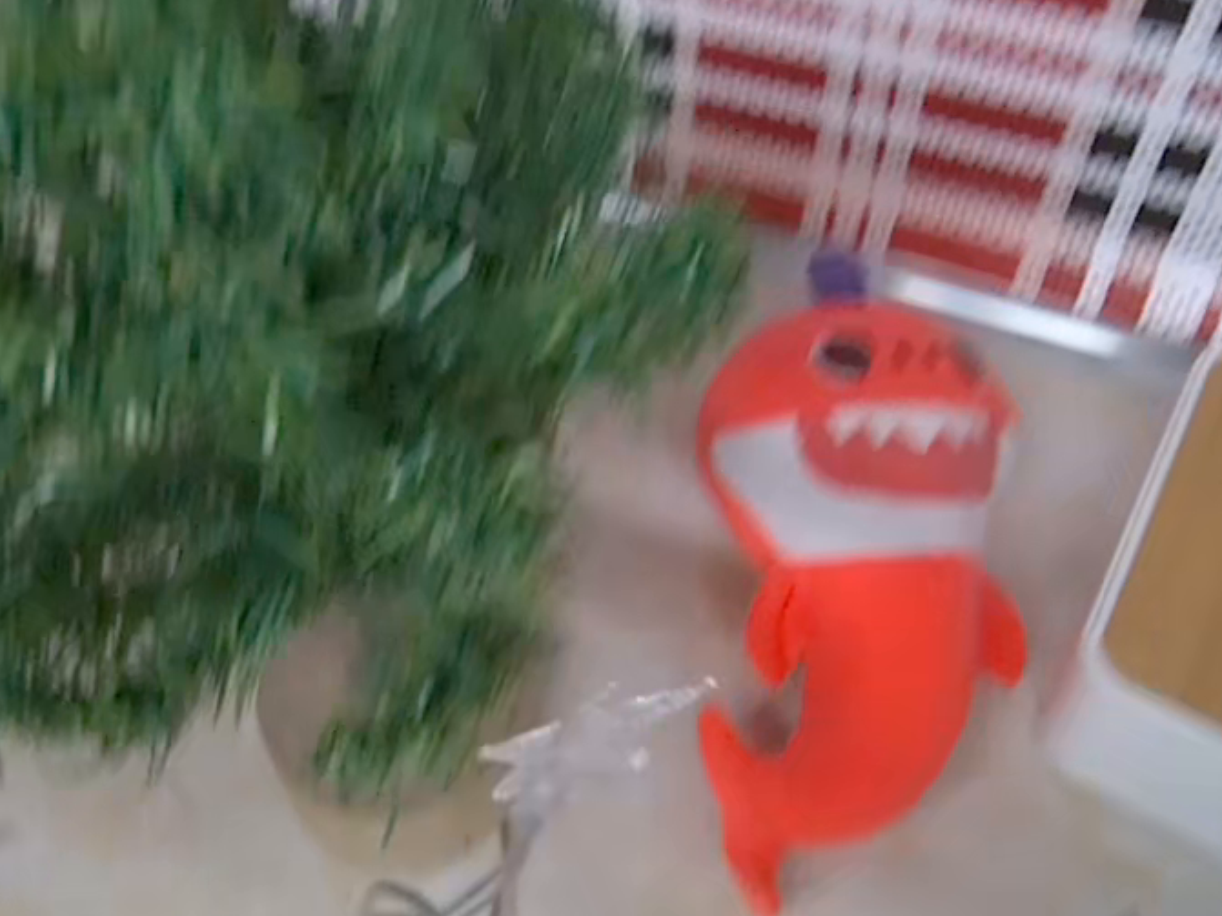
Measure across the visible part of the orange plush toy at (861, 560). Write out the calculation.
True size ~ 18.5 cm
Endpoints: (860, 303), (864, 834)
Size in pixels = sqrt((864 - 860)**2 + (834 - 303)**2) = 531 px
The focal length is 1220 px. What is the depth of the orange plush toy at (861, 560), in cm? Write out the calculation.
Depth = focal length * true size / size in pixels = 1220 * 18.5 / 531 = 42.5 cm
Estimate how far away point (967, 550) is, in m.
0.45
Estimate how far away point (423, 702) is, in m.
0.28
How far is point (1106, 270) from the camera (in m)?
0.62
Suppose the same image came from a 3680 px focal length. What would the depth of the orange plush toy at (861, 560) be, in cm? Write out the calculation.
Depth = focal length * true size / size in pixels = 3680 * 18.5 / 531 = 128.2 cm
